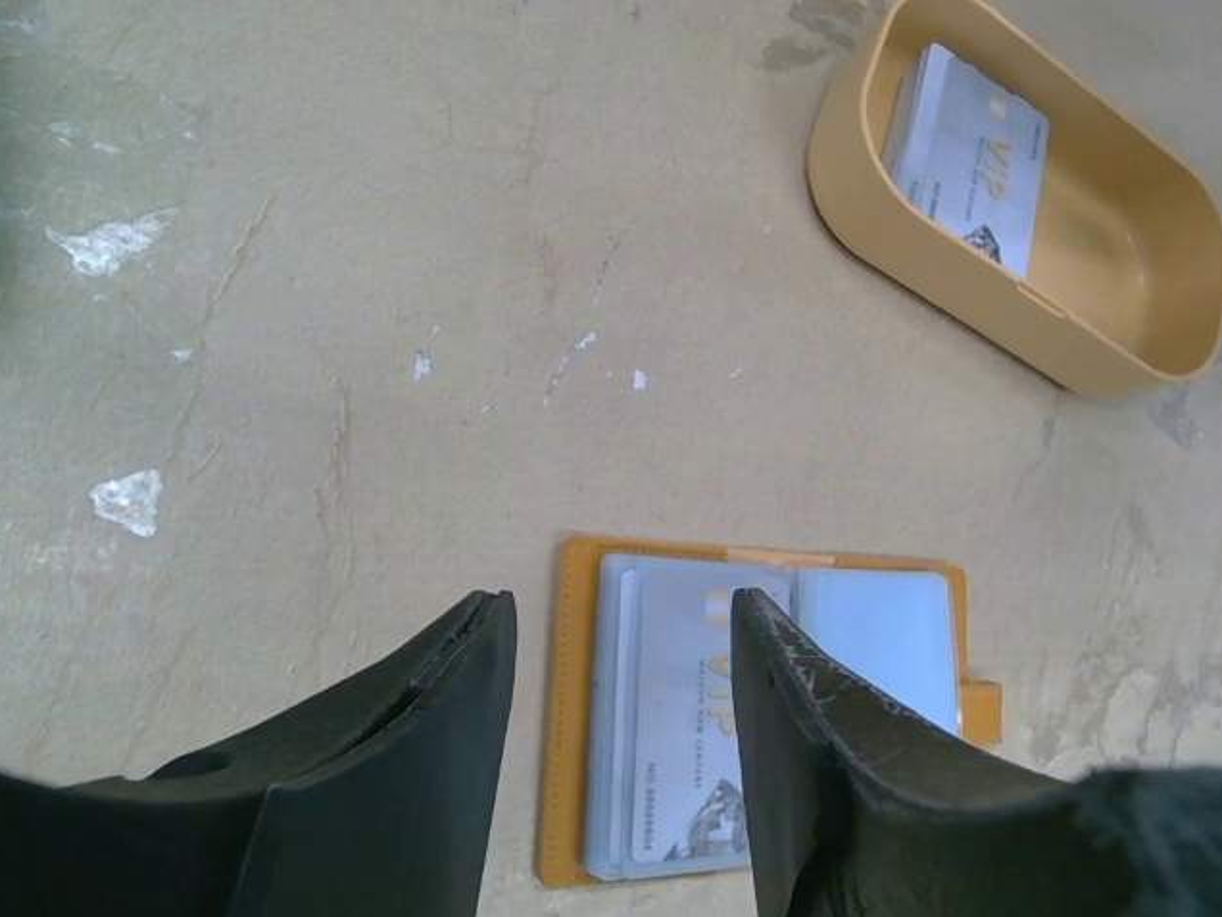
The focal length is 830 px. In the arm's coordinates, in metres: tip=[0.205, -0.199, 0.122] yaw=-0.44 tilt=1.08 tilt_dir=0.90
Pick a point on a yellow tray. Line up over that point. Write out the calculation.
Yellow tray: pixel (1128, 241)
Spot straight below the gripper: (490, 621)
Gap right in the image: about 0.283 m
Gap up in the image: about 0.174 m
Image right, in the arm's axes = (cos(yaw), sin(yaw)) = (cos(-0.44), sin(-0.44)) = (0.905, -0.426)
Image up, in the arm's axes = (-sin(yaw), cos(yaw)) = (0.426, 0.905)
Move = gap right * image right + gap up * image up = 0.283 * (0.905, -0.426) + 0.174 * (0.426, 0.905) = (0.330, 0.037) m
New position = tip + move = (0.205, -0.199) + (0.330, 0.037) = (0.535, -0.162) m
Distance to move = sqrt(0.330^2 + 0.037^2) = 0.332 m
Already lined up (within 0.02 m)? 0.332 >= 0.02, so no
